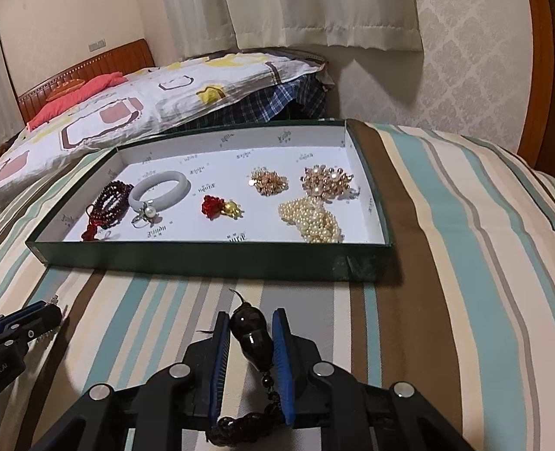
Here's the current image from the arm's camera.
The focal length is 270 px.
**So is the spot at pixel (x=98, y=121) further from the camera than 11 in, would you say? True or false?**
true

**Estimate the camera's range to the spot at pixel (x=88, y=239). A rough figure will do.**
approximately 21 cm

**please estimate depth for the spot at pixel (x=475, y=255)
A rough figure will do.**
approximately 17 cm

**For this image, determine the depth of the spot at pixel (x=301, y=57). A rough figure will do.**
approximately 87 cm

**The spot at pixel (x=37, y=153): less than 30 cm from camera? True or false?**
false

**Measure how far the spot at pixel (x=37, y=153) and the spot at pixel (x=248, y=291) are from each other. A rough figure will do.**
approximately 77 cm

